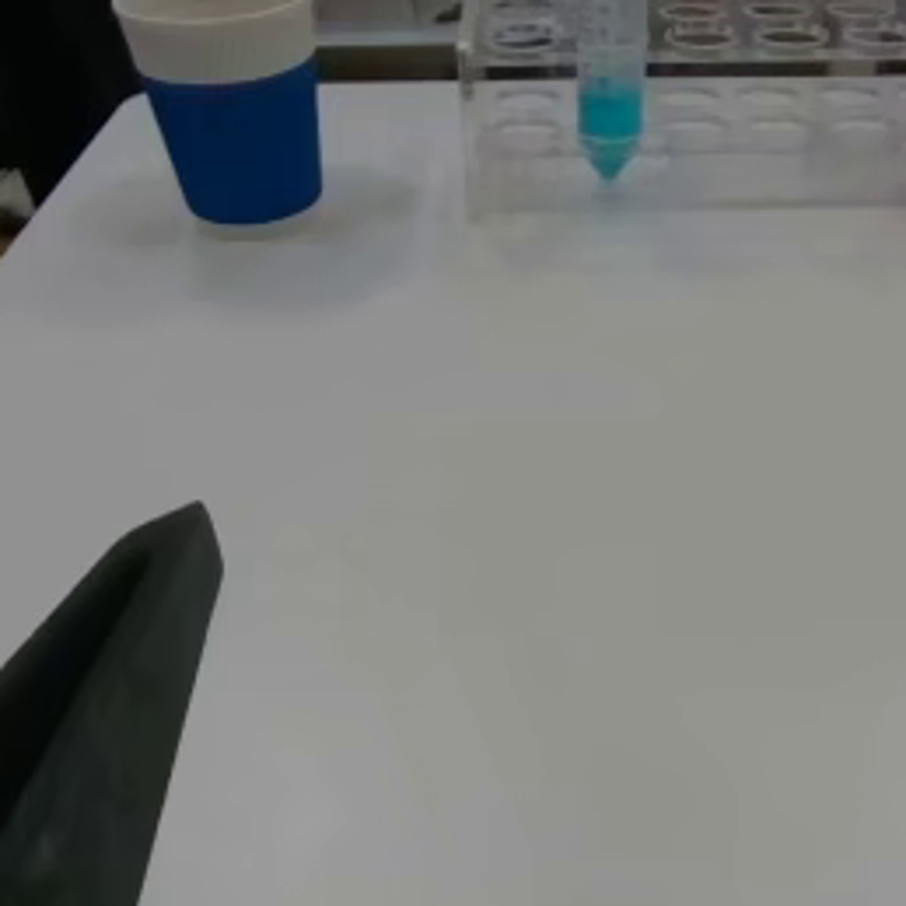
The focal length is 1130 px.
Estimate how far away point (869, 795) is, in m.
0.273
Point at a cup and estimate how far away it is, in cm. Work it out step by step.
Pixel: (229, 141)
Endpoints: (152, 99), (316, 92)
Span in pixels = √((316 - 152)² + (99 - 92)²) = 164 px
Physical span ≈ 6.3 cm
Depth = focal length × physical span / span in pixels = 1130 × 6.3 / 164 = 43.4 cm
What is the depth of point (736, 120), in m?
0.501
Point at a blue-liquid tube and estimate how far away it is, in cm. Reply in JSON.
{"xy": [610, 22], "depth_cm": 44.5}
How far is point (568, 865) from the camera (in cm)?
26.0
